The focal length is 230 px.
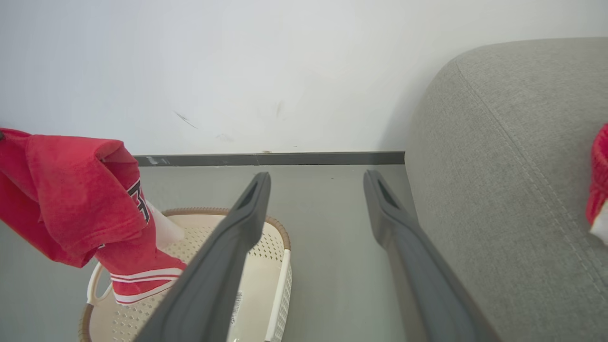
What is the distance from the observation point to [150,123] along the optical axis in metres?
0.612

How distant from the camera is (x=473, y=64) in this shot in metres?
0.293

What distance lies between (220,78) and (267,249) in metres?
0.359

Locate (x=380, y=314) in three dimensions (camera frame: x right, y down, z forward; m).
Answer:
(0.131, 0.249, 0.394)

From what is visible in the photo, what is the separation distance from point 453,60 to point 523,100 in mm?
144

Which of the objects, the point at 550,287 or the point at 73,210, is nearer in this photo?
the point at 550,287

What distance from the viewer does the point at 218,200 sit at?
61.1cm

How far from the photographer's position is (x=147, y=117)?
1.962 ft

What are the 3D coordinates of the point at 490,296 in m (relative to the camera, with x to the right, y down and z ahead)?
(0.154, 0.106, 0.187)

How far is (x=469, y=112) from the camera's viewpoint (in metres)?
0.260

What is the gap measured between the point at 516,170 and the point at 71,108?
909 millimetres

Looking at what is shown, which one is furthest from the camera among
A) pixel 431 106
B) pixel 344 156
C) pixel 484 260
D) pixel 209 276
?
pixel 344 156

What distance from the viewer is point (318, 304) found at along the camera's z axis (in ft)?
1.377

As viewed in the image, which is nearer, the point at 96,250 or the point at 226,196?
the point at 96,250

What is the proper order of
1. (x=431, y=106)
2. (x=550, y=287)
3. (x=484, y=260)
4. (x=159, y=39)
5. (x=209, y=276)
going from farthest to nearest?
(x=159, y=39)
(x=431, y=106)
(x=484, y=260)
(x=550, y=287)
(x=209, y=276)

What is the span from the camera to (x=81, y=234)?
0.212m

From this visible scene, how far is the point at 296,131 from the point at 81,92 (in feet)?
1.768

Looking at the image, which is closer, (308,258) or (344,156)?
(308,258)

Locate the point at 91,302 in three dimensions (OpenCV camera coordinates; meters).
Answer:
(-0.293, 0.188, 0.315)

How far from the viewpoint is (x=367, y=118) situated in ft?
1.673

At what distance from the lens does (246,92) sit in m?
0.506

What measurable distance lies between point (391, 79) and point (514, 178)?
0.303 meters

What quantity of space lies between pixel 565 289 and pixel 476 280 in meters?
0.075
